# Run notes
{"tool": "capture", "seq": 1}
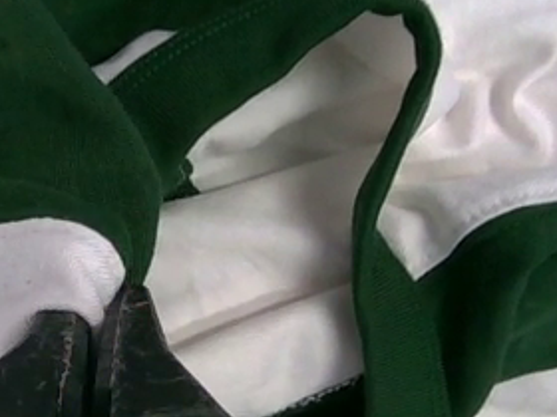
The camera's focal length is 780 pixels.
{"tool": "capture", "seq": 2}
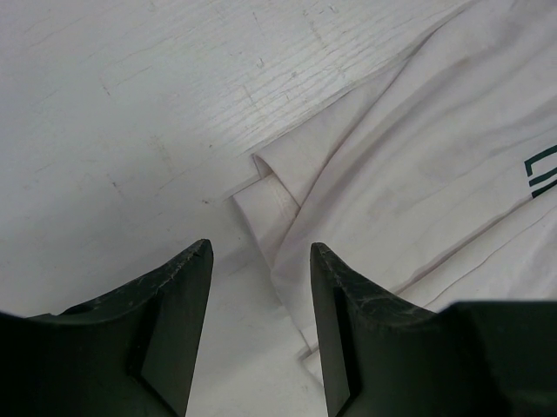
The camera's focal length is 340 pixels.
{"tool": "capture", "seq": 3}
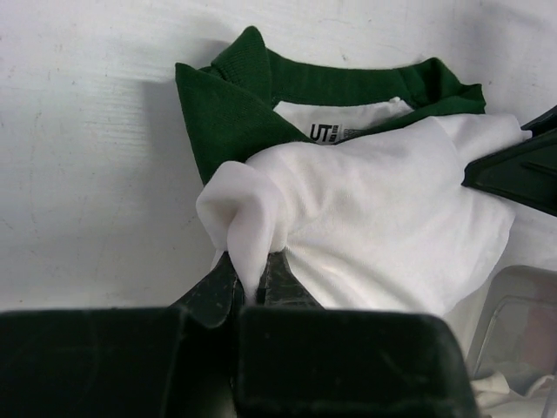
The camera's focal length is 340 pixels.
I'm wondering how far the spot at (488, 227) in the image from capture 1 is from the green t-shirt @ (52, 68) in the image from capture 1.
122 mm

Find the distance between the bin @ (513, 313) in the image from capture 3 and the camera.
389 mm

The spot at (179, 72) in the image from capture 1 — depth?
186 mm

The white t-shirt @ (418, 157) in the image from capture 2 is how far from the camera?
207 mm

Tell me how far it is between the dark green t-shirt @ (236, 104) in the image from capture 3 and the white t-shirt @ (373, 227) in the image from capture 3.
92 mm

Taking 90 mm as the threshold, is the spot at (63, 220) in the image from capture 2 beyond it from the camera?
Yep

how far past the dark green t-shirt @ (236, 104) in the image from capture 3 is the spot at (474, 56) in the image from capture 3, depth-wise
112 mm

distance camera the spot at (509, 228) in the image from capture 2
225 mm

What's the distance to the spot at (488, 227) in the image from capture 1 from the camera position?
219 mm

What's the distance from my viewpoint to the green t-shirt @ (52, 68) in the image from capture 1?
162 mm

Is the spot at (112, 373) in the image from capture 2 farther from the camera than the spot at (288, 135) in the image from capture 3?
Nope

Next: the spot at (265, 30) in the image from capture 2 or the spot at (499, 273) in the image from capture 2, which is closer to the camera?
The spot at (265, 30) in the image from capture 2

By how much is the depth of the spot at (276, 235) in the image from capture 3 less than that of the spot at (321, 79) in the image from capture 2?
68 mm

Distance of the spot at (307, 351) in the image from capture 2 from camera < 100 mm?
Nope

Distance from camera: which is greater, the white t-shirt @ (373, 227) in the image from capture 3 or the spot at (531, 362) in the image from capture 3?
The spot at (531, 362) in the image from capture 3

